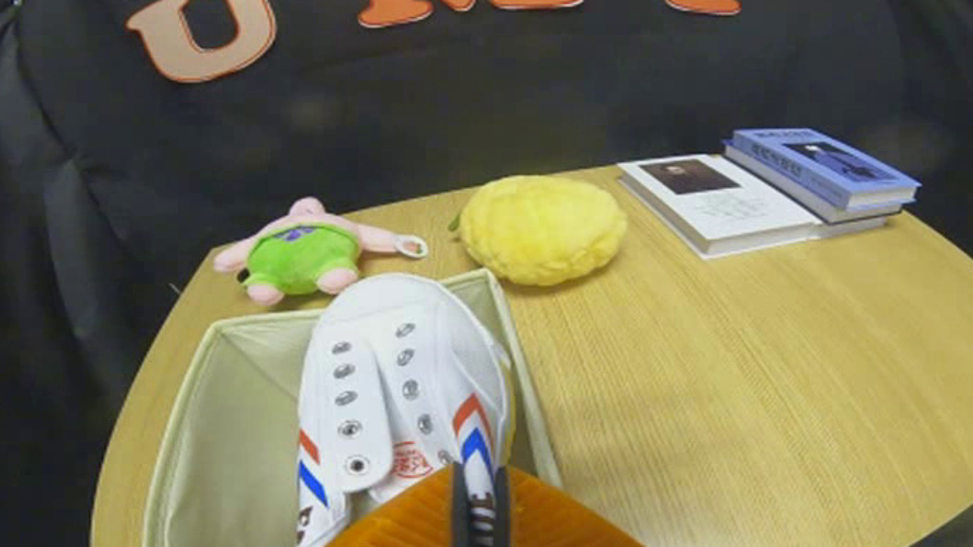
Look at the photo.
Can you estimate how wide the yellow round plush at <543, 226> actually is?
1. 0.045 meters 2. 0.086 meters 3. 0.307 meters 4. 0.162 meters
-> 4
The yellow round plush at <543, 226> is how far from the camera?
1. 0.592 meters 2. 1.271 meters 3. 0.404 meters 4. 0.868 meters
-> 3
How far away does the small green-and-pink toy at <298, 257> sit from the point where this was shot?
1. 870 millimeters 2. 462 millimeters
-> 2
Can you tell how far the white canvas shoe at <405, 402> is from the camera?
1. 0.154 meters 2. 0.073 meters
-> 1
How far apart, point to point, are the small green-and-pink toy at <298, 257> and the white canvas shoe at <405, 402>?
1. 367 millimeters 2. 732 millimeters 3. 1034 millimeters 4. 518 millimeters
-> 1
